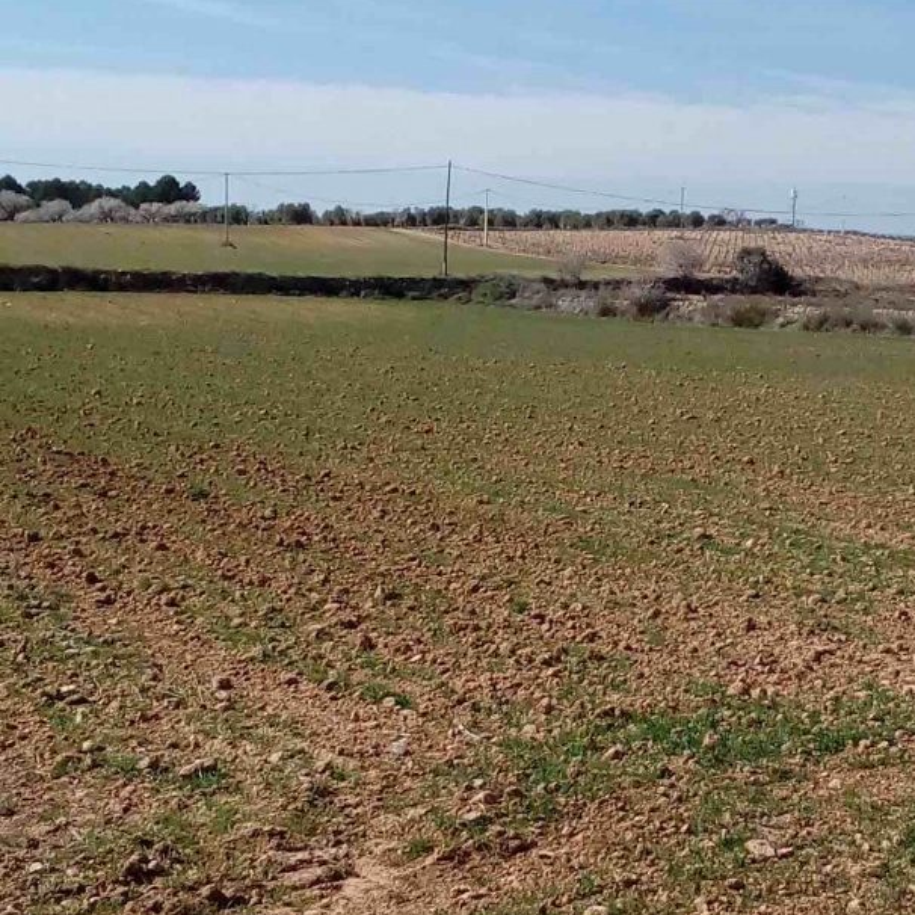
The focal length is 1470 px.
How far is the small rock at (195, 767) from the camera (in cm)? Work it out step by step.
Opposite edges: (178, 772), (218, 765)
Real span ≈ 20.8 cm
Span in pixels = √((218 - 178)² + (772 - 765)²) = 41 px
Distance from the camera = focal length × real span / span in pixels = 1470 × 20.8 / 41 = 745.8 cm
